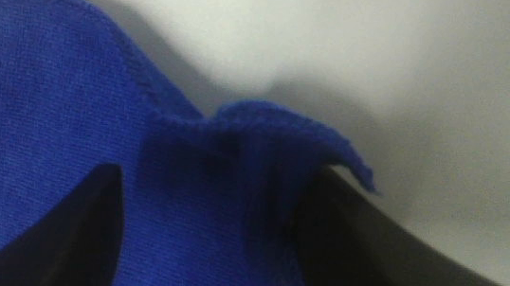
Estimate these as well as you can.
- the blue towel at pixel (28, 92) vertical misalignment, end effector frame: Up 0.018 m
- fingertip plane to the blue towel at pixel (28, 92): 0.027 m
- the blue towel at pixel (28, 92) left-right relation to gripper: Left
